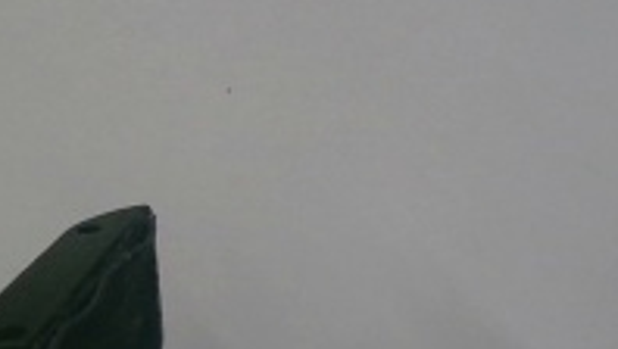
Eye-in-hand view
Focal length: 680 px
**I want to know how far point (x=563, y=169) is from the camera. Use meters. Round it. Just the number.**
0.22

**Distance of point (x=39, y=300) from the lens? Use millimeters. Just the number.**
71

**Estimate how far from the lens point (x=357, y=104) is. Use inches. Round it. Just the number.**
9

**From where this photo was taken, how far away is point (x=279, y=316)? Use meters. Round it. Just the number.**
0.16

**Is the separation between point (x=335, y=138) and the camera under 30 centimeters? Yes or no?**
yes

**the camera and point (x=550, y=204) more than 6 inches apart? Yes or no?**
yes

